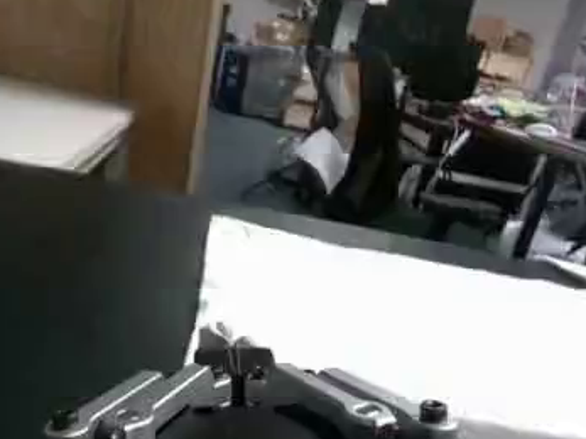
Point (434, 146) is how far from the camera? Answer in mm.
2397 mm.
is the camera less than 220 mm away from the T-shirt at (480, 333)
Nope.
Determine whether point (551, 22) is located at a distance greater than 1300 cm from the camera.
Nope.
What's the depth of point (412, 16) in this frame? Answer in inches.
90.3 in.
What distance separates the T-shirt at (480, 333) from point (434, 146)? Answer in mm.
2068 mm.
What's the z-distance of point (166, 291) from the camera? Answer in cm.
37.9 cm.
